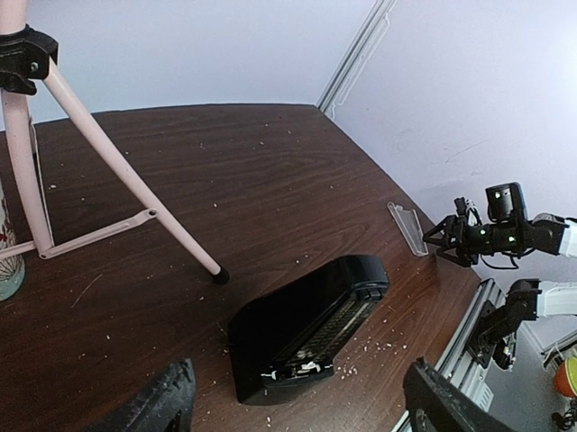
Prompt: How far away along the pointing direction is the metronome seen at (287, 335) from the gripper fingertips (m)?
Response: About 0.113m

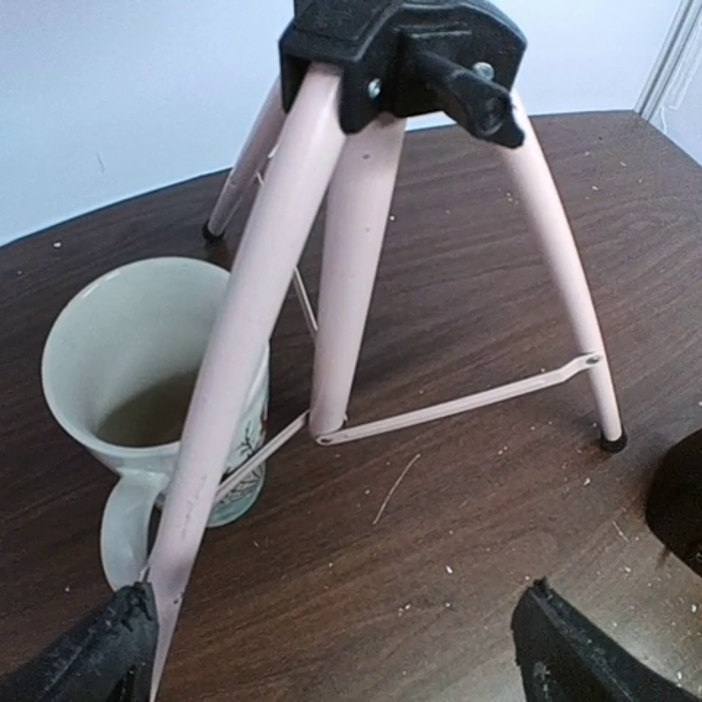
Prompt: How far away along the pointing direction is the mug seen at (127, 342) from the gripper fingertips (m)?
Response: About 0.143m

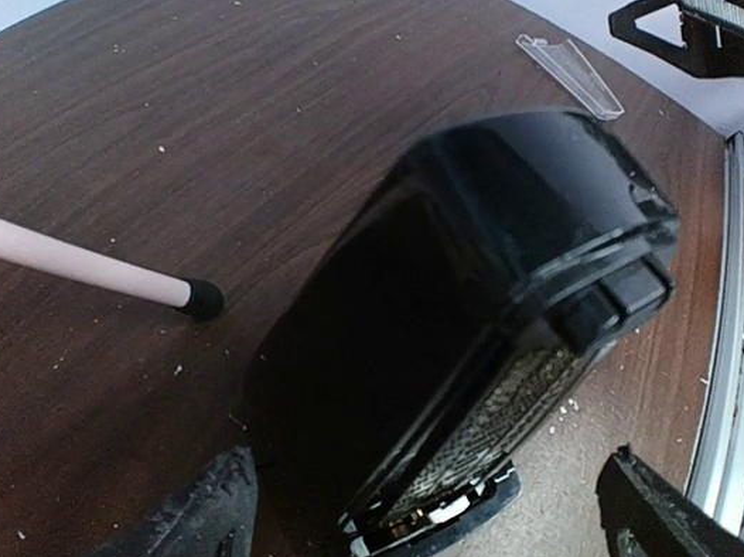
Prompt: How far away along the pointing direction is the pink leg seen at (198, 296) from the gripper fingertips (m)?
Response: About 0.118m

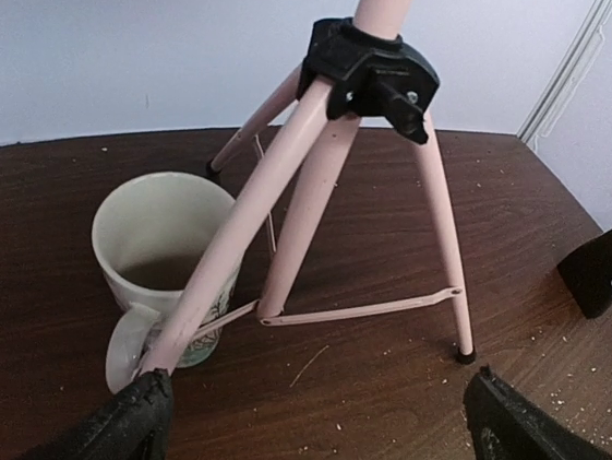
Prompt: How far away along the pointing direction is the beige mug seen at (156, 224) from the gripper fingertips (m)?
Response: About 0.150m

